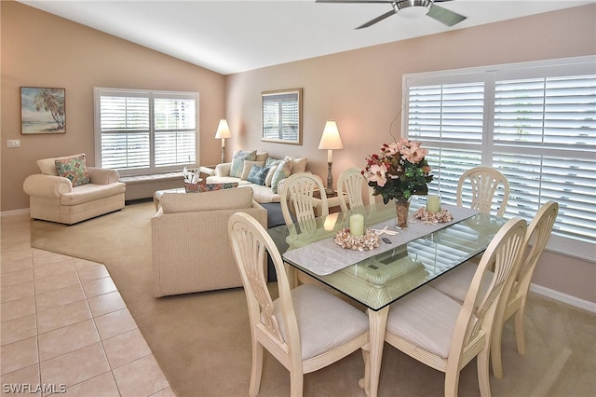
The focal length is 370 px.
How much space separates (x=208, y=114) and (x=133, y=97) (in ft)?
5.03

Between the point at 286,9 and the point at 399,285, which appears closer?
the point at 399,285

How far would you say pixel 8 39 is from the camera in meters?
5.49

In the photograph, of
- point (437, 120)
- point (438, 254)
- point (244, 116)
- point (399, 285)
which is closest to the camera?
point (399, 285)

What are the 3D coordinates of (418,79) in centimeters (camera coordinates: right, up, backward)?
(133, 130, -410)

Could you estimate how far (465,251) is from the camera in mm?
2248

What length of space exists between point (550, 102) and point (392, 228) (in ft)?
6.06

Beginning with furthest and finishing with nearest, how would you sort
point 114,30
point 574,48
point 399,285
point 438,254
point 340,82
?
1. point 114,30
2. point 340,82
3. point 574,48
4. point 438,254
5. point 399,285

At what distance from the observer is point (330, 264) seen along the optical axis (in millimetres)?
2002

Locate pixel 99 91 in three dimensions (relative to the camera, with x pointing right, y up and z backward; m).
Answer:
(-3.42, 1.83, -6.41)

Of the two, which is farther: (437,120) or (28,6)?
(28,6)

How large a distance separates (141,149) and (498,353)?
664cm

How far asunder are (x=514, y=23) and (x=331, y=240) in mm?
2671

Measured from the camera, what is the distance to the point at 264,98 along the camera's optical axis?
266 inches

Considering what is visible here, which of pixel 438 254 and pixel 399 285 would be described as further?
pixel 438 254

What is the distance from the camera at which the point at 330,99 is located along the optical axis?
5371 mm

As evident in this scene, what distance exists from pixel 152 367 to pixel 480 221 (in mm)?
2519

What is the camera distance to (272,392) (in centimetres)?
210

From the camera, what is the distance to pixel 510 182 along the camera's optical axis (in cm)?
343

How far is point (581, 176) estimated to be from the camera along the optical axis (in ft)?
9.85

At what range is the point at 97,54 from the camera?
20.8ft

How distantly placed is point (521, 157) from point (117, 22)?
5843mm

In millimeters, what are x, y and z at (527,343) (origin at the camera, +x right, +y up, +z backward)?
(1588, -1002, -2582)
